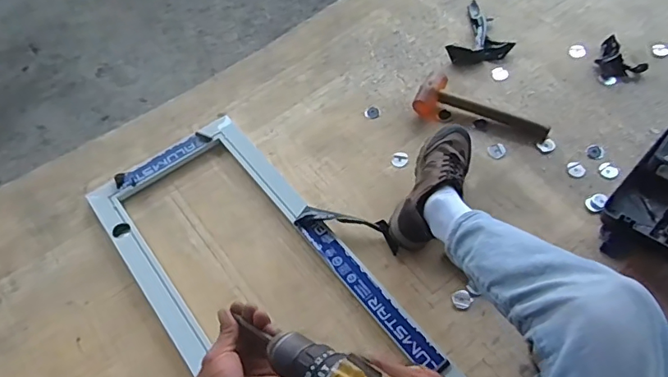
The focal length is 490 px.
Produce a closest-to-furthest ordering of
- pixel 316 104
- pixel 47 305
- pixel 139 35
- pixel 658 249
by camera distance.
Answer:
pixel 658 249
pixel 47 305
pixel 316 104
pixel 139 35

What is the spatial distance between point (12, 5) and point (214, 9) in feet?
2.002

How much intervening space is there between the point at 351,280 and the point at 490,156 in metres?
0.381

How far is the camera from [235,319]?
48.1 cm

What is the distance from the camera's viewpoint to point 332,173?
3.354ft

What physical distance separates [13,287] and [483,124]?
3.163ft

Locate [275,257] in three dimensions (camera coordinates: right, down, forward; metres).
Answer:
(-0.105, 0.131, 0.928)

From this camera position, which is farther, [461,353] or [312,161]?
[312,161]

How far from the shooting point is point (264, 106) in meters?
1.166

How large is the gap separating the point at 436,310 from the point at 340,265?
184mm

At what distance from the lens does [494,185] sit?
94.0 cm

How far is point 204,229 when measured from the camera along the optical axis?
39.09 inches

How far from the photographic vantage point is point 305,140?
42.61 inches

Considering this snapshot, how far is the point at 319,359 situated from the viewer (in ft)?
1.290

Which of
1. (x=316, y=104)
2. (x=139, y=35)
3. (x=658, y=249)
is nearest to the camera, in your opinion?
(x=658, y=249)

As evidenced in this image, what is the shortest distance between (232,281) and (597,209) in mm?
678

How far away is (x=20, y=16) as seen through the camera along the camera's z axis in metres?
1.521

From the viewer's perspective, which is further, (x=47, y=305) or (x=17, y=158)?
(x=17, y=158)

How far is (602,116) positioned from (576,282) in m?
0.613

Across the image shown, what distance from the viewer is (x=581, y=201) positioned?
88.8 cm

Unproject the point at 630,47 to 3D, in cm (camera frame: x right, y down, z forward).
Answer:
(66.8, -31.5, 107.4)

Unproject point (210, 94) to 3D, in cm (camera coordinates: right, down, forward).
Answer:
(-27.7, -21.0, 119.9)
